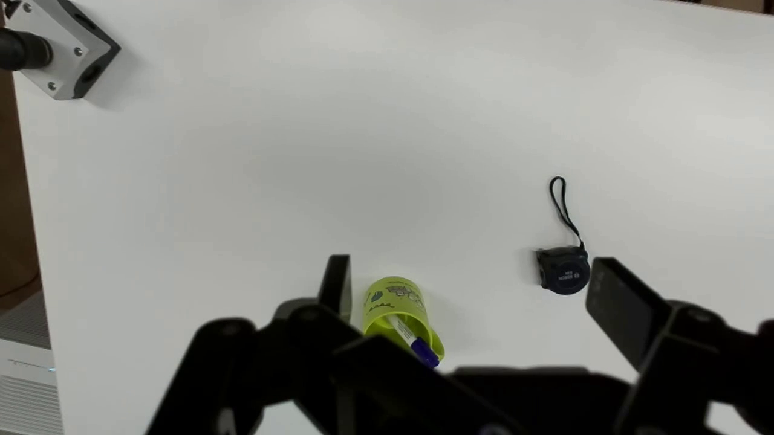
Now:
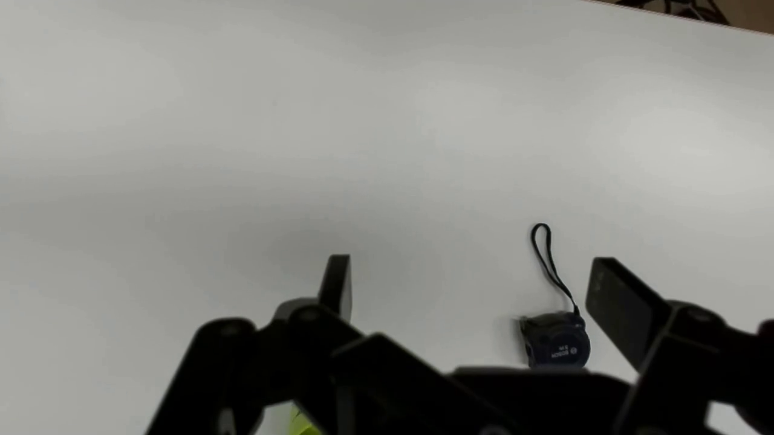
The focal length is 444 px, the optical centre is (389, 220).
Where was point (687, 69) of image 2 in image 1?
[694, 48]
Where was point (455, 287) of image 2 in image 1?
[486, 224]
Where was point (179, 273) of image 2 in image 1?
[283, 209]
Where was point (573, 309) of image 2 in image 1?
[579, 244]
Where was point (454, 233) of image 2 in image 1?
[488, 183]
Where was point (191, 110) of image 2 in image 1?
[291, 88]
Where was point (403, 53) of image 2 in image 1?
[453, 40]
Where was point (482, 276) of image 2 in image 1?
[509, 217]
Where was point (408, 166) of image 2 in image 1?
[454, 131]
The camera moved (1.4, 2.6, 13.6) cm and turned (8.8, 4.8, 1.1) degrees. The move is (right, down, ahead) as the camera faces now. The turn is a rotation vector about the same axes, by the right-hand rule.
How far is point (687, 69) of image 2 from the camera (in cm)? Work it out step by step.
Match in image 1: (694, 48)
Lens distortion: small
Corrected for the turn = (694, 48) rotated by (-8.8, -4.8, -1.1) degrees = (628, 124)
Shift in x = 628 - 687 = -59 px
Pixels from centre = 628 - 389 = 239 px
Depth = (focal length * move right - pixels from centre * move ahead) / shift = (444 * 1.4 - 239 * 13.6) / (-59) = (621.6 - 3250.4) / (-59) = -2628.8 / (-59) = 44.6 cm
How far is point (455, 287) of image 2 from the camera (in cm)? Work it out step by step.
Match in image 1: (486, 224)
Lens distortion: small
Corrected for the turn = (486, 224) rotated by (-8.8, -4.8, -1.1) degrees = (449, 291)
Shift in x = 449 - 455 = -6 px, too small to triangulate
Depth by eye ≈ 45.4 cm
